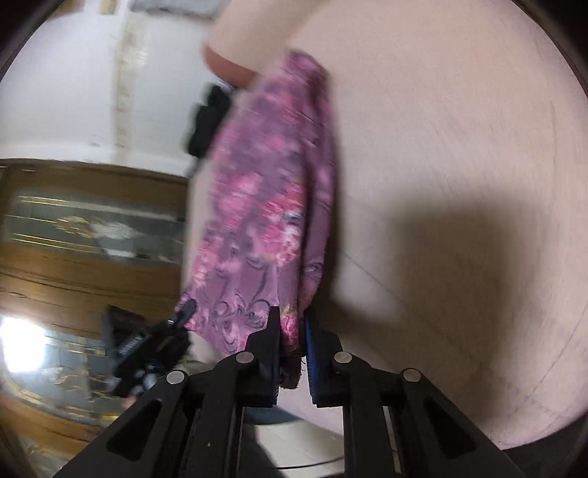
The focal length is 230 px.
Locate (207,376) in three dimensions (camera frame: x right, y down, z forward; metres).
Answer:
(-0.030, 0.046, 0.070)

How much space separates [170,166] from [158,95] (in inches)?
20.79

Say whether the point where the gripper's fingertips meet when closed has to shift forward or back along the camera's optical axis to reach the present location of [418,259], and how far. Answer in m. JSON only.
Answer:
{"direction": "back", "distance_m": 0.028}

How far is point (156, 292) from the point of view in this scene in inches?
42.65

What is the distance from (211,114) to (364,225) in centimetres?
65.6

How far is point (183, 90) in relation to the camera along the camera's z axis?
742mm

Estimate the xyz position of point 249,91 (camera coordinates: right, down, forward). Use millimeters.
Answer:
(-120, -462, 528)

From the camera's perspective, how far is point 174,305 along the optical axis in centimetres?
113.3

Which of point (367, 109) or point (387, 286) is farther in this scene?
point (367, 109)

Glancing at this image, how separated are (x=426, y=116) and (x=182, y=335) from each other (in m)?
0.314

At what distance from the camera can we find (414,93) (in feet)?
0.328

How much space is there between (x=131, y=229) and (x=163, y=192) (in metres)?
0.302

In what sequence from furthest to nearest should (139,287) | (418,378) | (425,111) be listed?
(139,287) → (425,111) → (418,378)

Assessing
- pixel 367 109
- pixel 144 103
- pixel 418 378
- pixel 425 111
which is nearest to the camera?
pixel 418 378

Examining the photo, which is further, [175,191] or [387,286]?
[175,191]

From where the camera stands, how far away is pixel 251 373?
73 millimetres

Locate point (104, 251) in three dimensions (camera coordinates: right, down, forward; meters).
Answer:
(-1.019, -0.001, 0.927)

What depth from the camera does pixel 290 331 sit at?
105 mm

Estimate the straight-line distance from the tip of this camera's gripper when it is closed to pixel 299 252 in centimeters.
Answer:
3.6

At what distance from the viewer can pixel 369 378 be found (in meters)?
0.063

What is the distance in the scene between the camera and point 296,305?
0.371 feet

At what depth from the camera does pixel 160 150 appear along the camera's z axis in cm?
109.7

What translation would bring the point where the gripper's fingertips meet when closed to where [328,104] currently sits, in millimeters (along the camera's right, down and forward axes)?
(34, -175, 50)

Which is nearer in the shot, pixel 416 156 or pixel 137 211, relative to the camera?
pixel 416 156

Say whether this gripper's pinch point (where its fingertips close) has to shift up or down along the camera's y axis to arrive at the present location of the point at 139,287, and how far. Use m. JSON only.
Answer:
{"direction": "down", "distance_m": 0.160}

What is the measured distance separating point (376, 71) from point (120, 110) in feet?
4.106
